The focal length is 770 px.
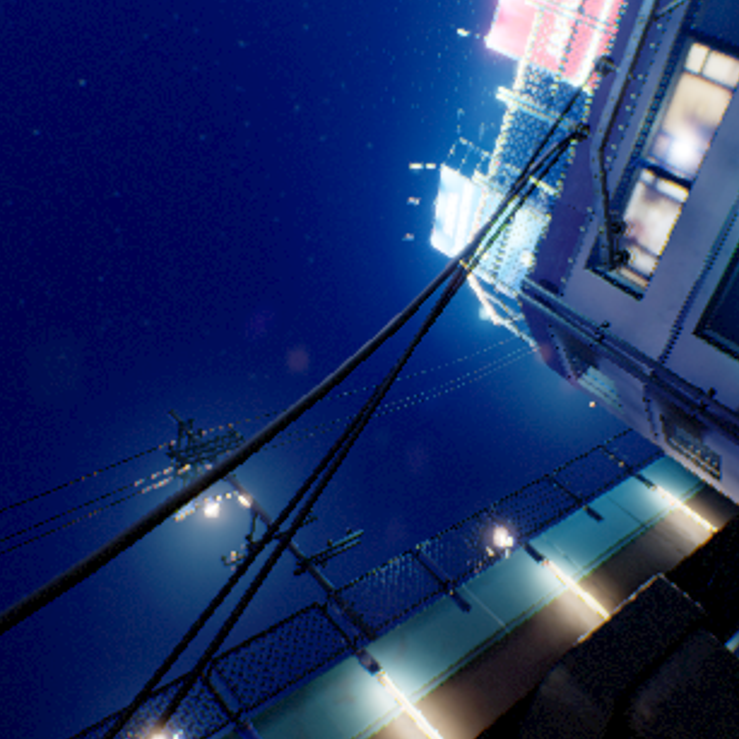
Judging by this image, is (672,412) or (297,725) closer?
(297,725)

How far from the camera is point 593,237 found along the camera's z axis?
17321 mm

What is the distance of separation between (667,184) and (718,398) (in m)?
4.80

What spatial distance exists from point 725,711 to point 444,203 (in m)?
14.8

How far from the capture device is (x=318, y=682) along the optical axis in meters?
14.0

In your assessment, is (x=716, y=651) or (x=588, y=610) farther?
(x=588, y=610)

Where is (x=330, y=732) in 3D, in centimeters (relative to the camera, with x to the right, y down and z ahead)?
(-56, 615, 1329)

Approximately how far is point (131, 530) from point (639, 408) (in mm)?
18356

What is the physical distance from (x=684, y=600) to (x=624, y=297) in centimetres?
680

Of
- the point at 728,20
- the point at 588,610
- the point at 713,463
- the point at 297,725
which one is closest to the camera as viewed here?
the point at 297,725

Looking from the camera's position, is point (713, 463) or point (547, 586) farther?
point (713, 463)

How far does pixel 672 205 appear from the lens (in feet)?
53.5

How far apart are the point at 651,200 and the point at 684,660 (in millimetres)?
9754

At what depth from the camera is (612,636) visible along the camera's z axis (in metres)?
15.1

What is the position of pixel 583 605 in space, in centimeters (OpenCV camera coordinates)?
(483, 519, 1671)

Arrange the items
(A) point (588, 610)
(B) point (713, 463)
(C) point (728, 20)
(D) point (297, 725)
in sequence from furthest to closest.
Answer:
(B) point (713, 463) > (A) point (588, 610) > (C) point (728, 20) > (D) point (297, 725)

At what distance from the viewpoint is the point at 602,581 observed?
57.1ft

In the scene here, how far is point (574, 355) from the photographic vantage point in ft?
62.9

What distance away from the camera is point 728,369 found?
1558 centimetres

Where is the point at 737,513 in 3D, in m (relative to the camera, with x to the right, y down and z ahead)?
(10.41, 4.03, 20.74)

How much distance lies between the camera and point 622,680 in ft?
46.7

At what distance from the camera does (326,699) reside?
13.8 metres

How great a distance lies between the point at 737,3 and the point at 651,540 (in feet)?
40.5
